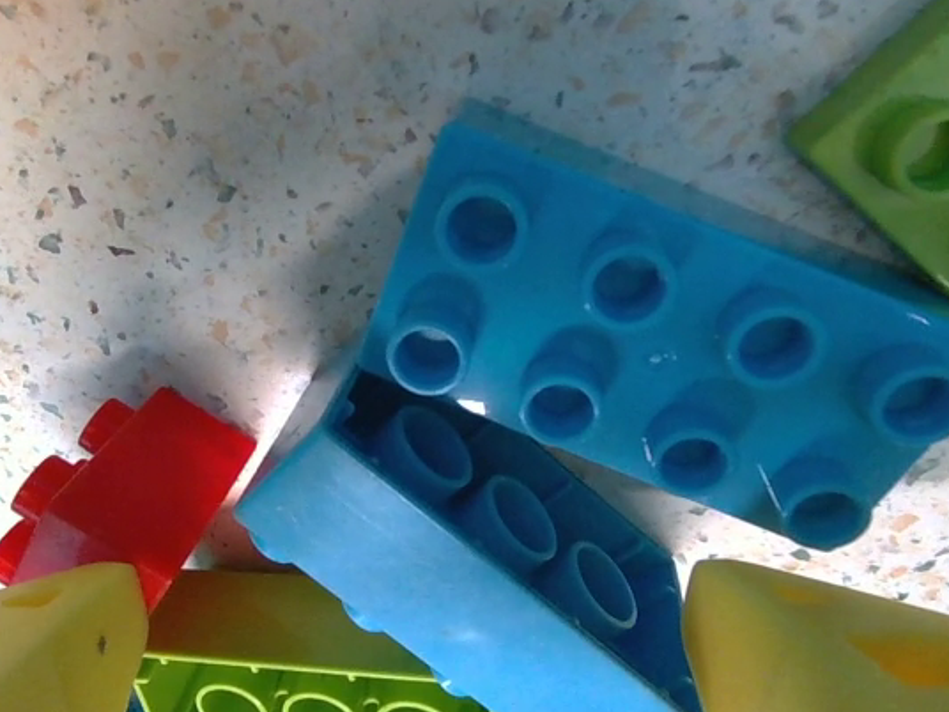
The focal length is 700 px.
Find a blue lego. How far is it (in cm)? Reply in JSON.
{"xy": [459, 544], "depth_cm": 8.0}
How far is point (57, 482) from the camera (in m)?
0.101
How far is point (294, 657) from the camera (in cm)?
10.8
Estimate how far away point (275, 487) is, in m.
0.081
